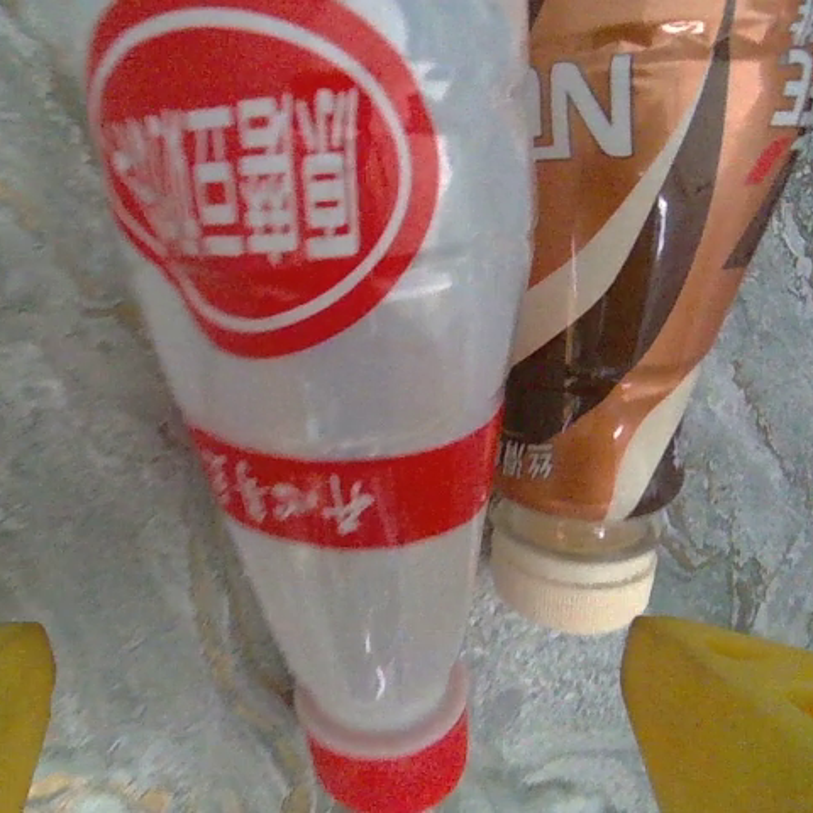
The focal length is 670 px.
Question: If the white bottle at pixel (319,165) were perfectly sharp in this shot, would any blur on the red cap at pixel (390,771) come from it being behind the focus or in front of the focus?
Answer: behind the focus

Question: If a lamp at the camera lit two equally pale objects, which would get more light, the red cap at pixel (390,771) or the white bottle at pixel (319,165)?
Answer: the white bottle

